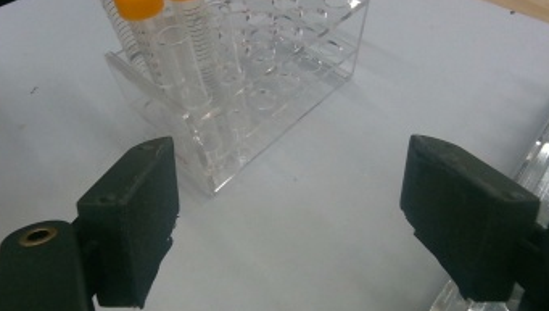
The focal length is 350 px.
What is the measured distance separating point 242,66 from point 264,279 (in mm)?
120

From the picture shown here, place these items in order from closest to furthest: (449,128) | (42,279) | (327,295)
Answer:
(42,279)
(327,295)
(449,128)

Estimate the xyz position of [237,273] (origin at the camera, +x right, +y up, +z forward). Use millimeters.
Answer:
(-21, -67, 197)

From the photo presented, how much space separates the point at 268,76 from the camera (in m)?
0.198

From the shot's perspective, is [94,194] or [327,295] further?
[327,295]

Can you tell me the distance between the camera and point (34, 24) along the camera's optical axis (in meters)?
0.344

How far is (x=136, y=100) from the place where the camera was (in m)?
0.209

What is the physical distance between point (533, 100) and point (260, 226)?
0.233m

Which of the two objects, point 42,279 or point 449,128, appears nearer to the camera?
point 42,279

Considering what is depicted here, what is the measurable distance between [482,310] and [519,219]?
0.218ft

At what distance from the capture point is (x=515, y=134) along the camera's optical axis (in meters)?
0.254

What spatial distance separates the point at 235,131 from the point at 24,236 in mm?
150

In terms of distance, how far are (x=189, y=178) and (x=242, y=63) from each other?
0.280ft

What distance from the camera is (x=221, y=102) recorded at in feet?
0.602

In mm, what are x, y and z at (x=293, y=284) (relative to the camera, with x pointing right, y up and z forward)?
(11, -72, 193)

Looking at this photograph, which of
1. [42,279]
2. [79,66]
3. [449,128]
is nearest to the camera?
[42,279]

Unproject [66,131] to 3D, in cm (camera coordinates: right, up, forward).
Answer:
(-15.8, 1.8, 26.1)

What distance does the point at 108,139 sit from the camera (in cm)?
25.6

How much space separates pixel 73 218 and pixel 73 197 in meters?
0.016

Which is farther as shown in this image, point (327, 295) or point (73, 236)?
point (327, 295)

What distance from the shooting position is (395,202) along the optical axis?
223 mm

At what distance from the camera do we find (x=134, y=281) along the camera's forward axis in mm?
71

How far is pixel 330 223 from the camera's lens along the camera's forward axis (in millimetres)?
215
